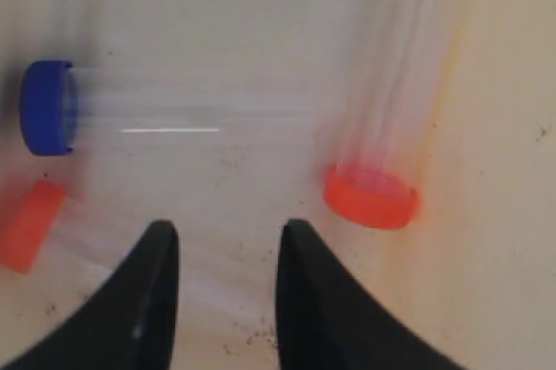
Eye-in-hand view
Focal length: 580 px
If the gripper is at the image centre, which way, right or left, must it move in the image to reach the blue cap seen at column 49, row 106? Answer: left
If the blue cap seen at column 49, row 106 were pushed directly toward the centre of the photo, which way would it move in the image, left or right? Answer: right
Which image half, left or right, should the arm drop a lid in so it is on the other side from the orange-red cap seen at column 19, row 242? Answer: right
